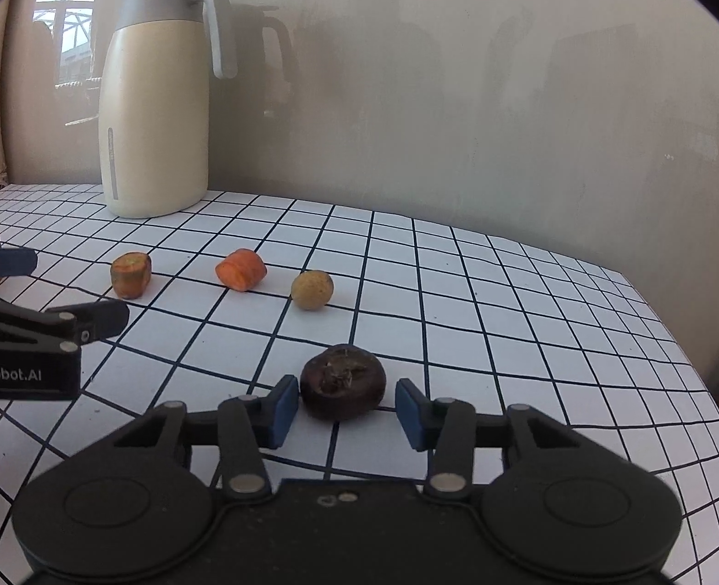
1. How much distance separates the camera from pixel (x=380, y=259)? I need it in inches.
It's 12.0in away.
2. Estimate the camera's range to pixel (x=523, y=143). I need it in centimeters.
Somewhere near 35.8cm.
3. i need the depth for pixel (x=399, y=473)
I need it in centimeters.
Estimated at 14.0cm.
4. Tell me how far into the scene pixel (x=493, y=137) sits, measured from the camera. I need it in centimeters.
Around 36.1cm.
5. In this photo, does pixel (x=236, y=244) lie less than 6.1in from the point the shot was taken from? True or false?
false
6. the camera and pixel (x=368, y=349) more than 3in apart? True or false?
true
